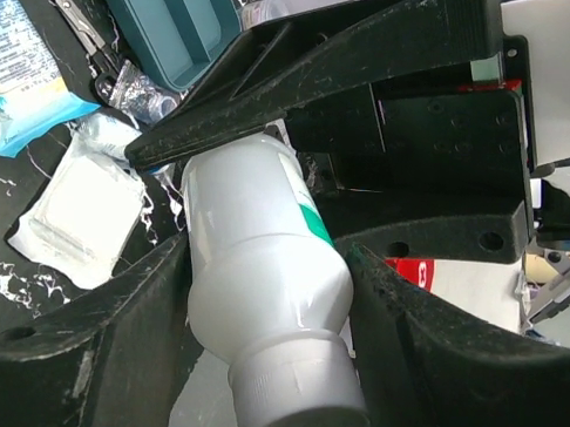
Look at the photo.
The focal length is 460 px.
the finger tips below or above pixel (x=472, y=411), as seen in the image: above
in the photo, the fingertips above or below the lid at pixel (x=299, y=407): above
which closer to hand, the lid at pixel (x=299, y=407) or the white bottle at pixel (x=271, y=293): the white bottle
